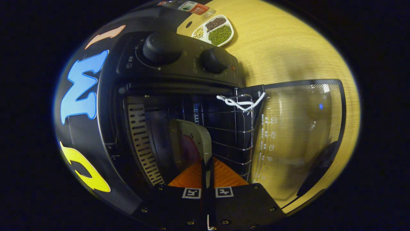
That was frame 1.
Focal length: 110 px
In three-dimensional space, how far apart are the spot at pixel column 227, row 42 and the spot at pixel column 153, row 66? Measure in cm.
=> 19.0 centimetres
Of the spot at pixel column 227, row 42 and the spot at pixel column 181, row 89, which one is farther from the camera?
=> The spot at pixel column 227, row 42
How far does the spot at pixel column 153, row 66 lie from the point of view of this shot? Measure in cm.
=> 6.3 centimetres
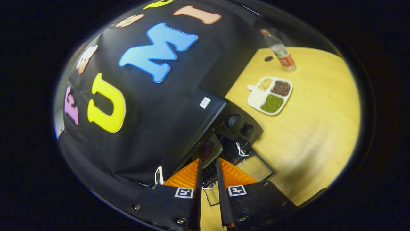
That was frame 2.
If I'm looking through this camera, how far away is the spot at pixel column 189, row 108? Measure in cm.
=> 33.9 centimetres
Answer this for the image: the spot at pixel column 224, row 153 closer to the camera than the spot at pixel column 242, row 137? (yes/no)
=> No
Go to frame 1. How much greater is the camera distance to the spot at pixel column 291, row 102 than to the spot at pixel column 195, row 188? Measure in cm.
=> 4.3 centimetres
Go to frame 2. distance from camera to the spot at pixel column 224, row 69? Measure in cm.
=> 48.1 centimetres
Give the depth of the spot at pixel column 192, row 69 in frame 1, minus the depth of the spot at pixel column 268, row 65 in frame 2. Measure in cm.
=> -28.8 centimetres
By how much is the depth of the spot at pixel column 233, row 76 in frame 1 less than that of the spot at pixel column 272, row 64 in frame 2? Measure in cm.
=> 22.0 centimetres
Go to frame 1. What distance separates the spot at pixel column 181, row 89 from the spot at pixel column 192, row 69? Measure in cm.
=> 2.5 centimetres
